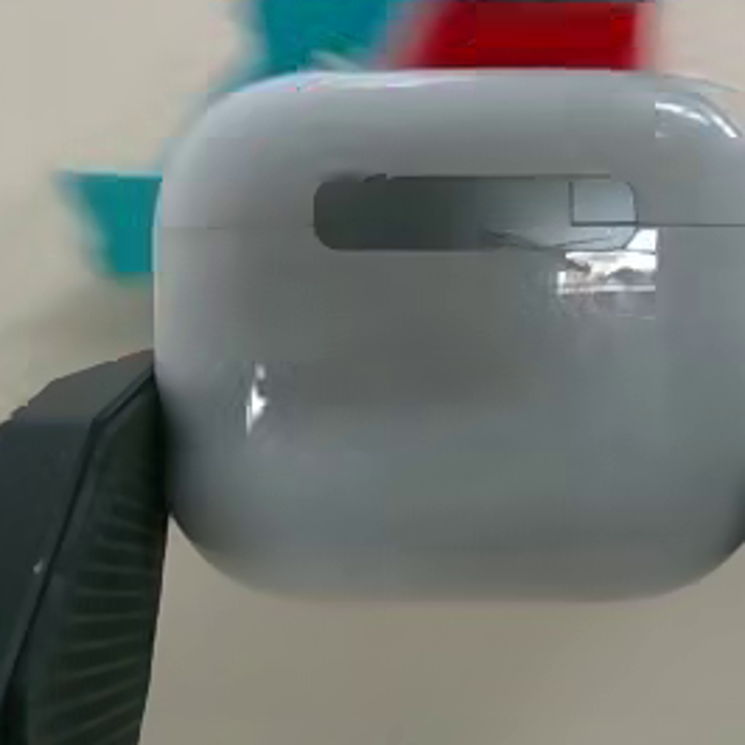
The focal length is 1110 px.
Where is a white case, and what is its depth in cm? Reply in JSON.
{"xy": [471, 345], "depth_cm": 8.8}
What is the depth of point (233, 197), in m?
0.09
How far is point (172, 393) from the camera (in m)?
0.09
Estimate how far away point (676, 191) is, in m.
0.09
